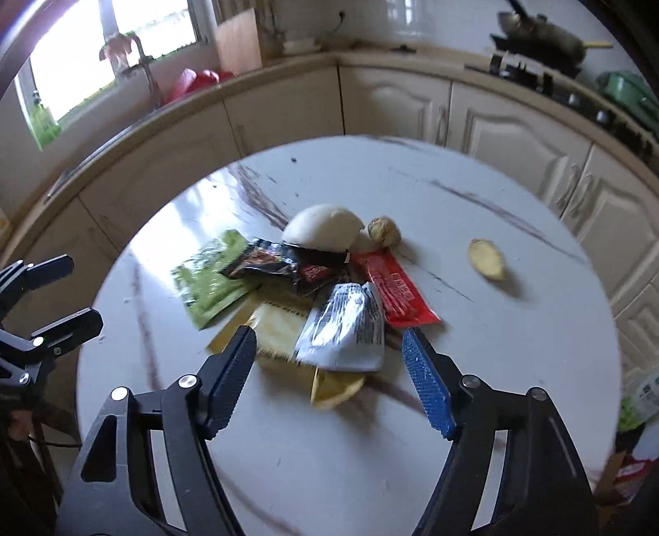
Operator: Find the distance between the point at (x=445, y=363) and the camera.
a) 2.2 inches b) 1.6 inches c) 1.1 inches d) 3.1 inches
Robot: d)
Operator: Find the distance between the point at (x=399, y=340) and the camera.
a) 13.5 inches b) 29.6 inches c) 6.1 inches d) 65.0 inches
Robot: c)
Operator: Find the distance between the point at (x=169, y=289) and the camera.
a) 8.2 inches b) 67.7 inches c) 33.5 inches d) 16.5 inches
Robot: a)
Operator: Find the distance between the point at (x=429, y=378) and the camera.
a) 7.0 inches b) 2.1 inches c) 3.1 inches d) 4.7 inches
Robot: c)
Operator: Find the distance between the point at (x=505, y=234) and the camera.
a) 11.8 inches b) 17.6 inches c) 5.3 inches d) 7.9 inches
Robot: d)
